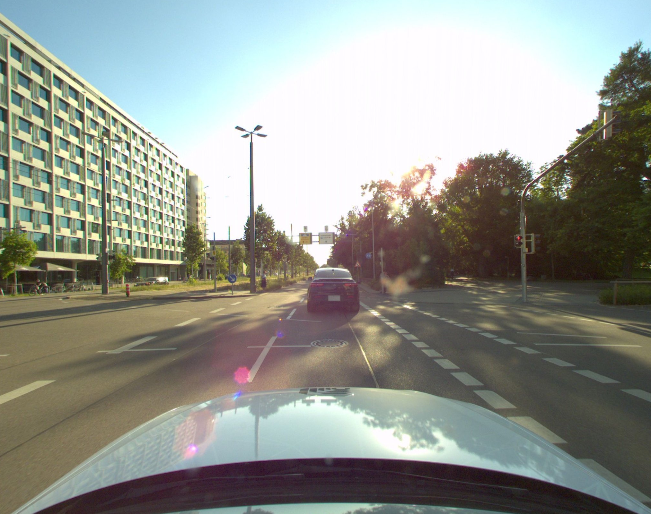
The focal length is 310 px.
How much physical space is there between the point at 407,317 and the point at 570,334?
4.23 metres

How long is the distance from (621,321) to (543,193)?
153ft

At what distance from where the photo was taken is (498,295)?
1812 cm

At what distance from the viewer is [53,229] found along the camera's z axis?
42.8 m

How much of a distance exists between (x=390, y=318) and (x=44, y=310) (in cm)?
1429

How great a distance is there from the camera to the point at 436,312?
11.4 m

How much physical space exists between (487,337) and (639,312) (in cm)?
732

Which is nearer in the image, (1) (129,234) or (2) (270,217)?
(2) (270,217)

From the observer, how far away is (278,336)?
7.15 m

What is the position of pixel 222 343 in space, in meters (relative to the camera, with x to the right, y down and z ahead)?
(-2.18, 1.81, 6.46)

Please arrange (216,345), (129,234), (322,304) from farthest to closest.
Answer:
(129,234)
(322,304)
(216,345)

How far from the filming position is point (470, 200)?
44.3 meters

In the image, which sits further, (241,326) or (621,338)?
(241,326)

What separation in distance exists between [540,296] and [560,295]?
1.29 meters

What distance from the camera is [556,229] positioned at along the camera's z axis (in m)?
22.8

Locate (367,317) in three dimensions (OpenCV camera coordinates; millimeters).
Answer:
(1399, 1995, 10276)

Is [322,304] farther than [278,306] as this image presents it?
No

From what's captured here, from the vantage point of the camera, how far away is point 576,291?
19.7 m

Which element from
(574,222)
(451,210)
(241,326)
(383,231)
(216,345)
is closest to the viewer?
(216,345)

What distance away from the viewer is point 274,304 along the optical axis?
1495 centimetres

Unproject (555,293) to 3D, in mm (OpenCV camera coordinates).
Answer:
(13757, 2141, 18769)

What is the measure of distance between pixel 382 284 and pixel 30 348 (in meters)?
20.2

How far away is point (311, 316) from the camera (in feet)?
34.9
